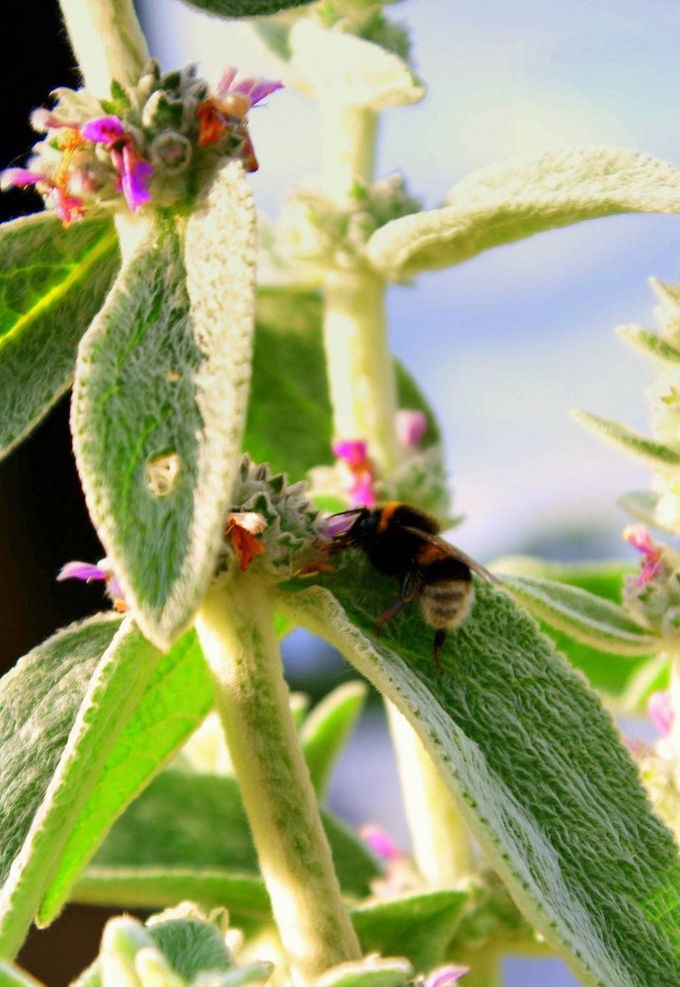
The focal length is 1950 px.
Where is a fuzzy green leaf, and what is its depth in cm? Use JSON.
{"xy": [171, 403], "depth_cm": 17.3}
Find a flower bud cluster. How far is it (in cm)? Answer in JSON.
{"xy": [340, 222], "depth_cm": 26.0}
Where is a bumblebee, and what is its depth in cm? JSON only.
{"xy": [415, 564], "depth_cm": 20.7}
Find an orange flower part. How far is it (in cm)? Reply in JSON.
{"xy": [245, 535], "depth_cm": 18.9}
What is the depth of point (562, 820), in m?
0.183
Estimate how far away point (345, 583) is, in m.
0.206
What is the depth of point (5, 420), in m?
0.195
